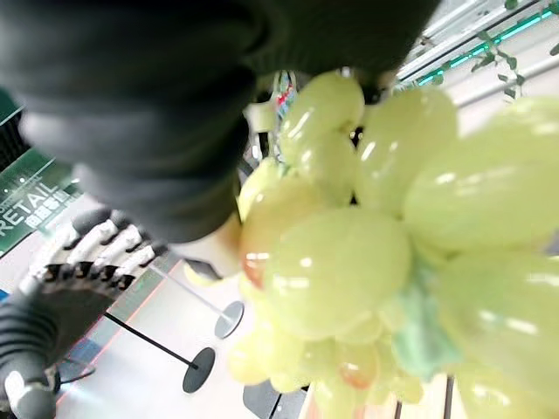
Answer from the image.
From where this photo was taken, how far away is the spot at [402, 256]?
approx. 7.9 centimetres
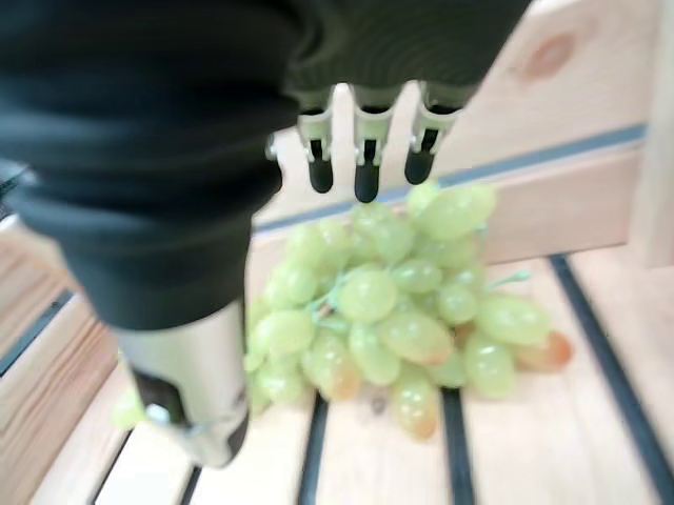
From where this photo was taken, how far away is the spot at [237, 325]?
approx. 7.3 centimetres
